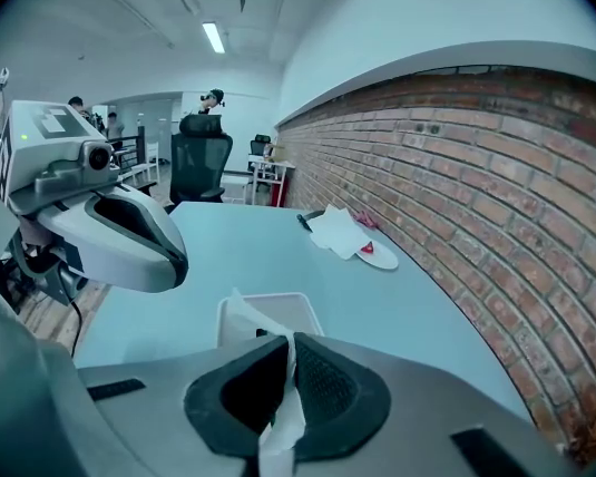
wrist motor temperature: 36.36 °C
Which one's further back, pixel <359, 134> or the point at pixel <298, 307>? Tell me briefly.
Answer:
The more distant is pixel <359, 134>.
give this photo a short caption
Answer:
robot gripper holding white tissue over a table
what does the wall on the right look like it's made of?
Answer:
brick
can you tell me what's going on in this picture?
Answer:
a dark gripper is pinching a thin white sheet above a white tray on a pale blue table, with another robot arm on the left and an office-like room with a few people behind.
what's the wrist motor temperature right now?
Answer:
the wrist motor is at 36.36 °c.
